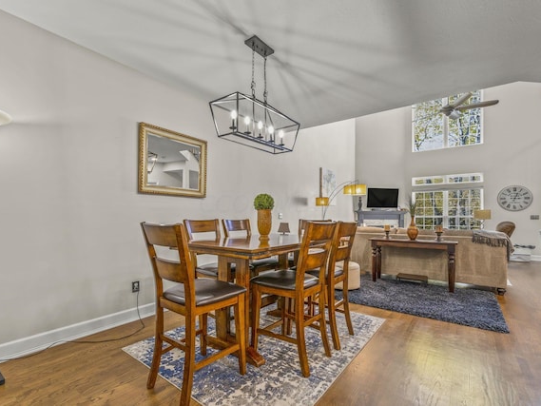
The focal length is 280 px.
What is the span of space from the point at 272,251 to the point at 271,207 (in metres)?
0.70

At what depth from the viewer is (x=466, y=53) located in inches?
97.1

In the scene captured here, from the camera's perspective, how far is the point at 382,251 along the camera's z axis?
4481mm

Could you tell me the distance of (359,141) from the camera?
922 cm

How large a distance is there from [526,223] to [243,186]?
7.11m

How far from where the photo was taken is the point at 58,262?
2.17 m

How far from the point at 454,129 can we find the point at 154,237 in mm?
9010

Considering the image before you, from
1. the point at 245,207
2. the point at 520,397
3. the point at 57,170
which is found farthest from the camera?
the point at 245,207

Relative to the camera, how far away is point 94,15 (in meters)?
1.97

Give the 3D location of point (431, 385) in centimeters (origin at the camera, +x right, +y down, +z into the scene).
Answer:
(94, 108, 169)

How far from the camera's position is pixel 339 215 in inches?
310

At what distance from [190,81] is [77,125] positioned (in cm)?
121

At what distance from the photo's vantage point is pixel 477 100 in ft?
25.7

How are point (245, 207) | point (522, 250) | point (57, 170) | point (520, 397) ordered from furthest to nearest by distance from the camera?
point (522, 250) > point (245, 207) > point (57, 170) > point (520, 397)

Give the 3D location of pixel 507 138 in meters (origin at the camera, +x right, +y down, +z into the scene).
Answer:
(5.89, -1.61, 7.24)

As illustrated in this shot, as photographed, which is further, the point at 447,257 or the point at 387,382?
the point at 447,257

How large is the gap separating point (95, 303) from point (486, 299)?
420cm

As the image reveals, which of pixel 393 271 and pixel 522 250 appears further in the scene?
pixel 522 250

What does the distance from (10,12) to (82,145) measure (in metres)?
0.99

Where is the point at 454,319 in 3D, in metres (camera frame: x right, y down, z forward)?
(1.75, 1.11, 2.75)

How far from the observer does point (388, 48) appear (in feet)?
7.85

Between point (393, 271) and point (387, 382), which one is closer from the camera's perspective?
point (387, 382)

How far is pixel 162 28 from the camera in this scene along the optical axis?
213 cm
